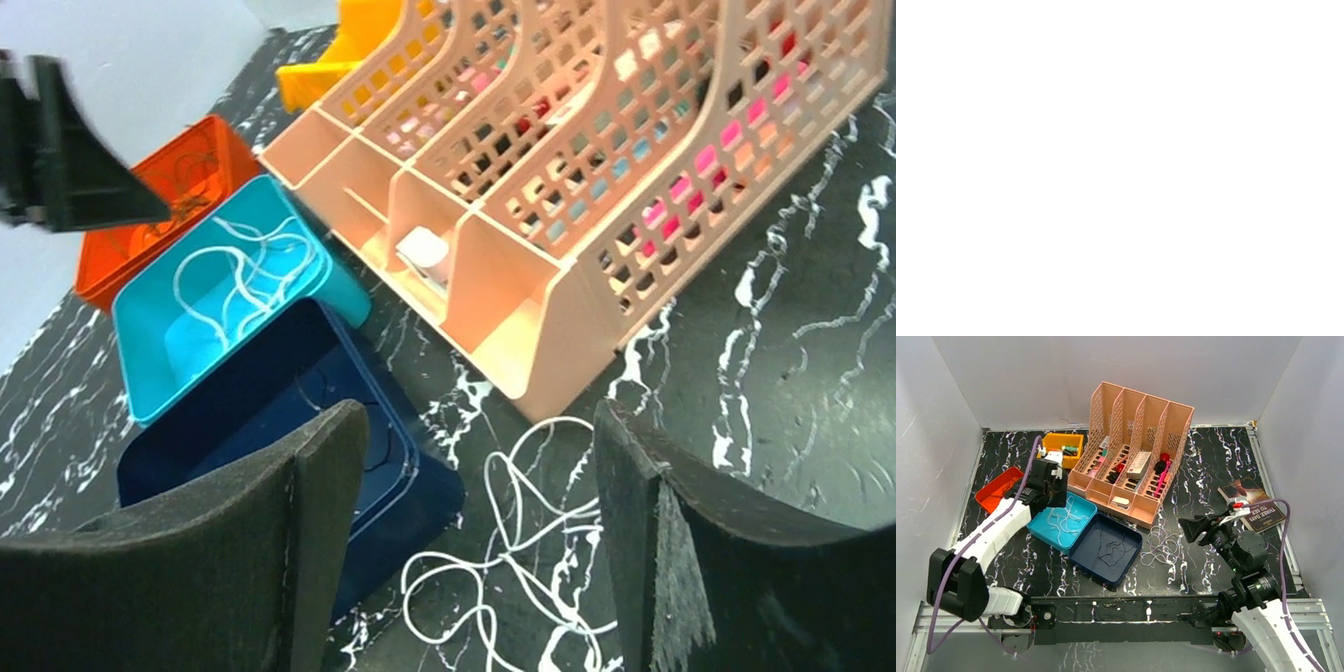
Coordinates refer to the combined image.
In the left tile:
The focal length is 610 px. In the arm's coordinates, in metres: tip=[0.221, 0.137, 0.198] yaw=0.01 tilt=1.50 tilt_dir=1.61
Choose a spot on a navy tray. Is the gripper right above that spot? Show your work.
Navy tray: at (235, 406)
Where the gripper would land: (654, 584)
Error right in the image ~ -0.282 m
Error up in the image ~ 0.152 m
Image right, in the arm's axes = (cos(yaw), sin(yaw)) = (cos(0.01), sin(0.01)) = (1.000, 0.010)
Image up, in the arm's axes = (-sin(yaw), cos(yaw)) = (-0.010, 1.000)
Move = error right * image right + error up * image up = -0.282 * (1.000, 0.010) + 0.152 * (-0.010, 1.000) = (-0.284, 0.149) m
New position = tip + move = (0.221, 0.137) + (-0.284, 0.149) = (-0.063, 0.286) m
Length of the move = sqrt((-0.284)**2 + 0.149**2) = 0.321 m
Lined up (within 0.02 m)? 0.321 >= 0.02, so no
